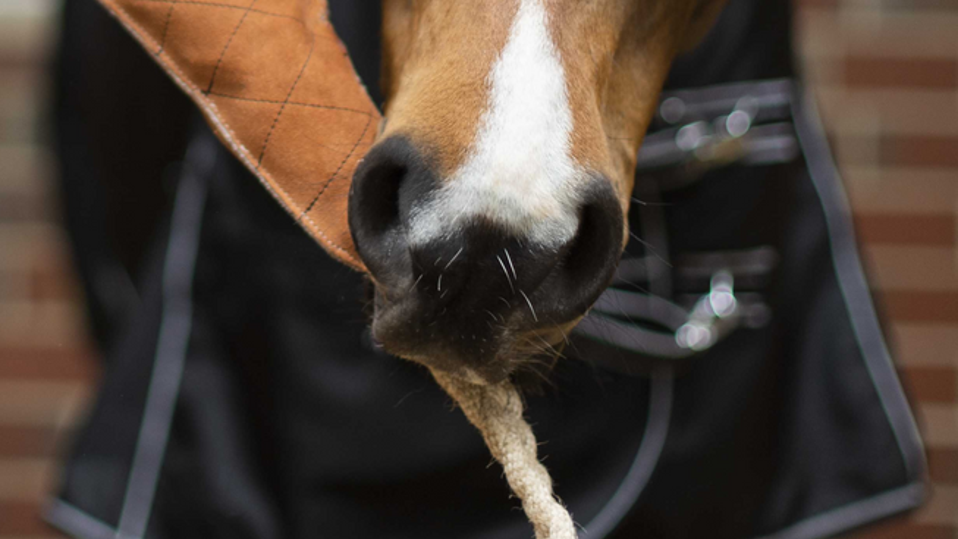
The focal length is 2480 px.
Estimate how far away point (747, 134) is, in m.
1.754
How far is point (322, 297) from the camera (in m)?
1.701
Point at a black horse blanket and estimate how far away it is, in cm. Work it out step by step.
Position in the image: (366, 433)
Edge pixels: (85, 287), (886, 356)
Apparent size = √((886 - 85)² + (356 - 287)²) = 804 px
Actual size ≈ 56.5 cm
Depth = focal length × actual size / apparent size = 2480 × 56.5 / 804 = 174.3 cm
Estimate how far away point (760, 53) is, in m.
1.784
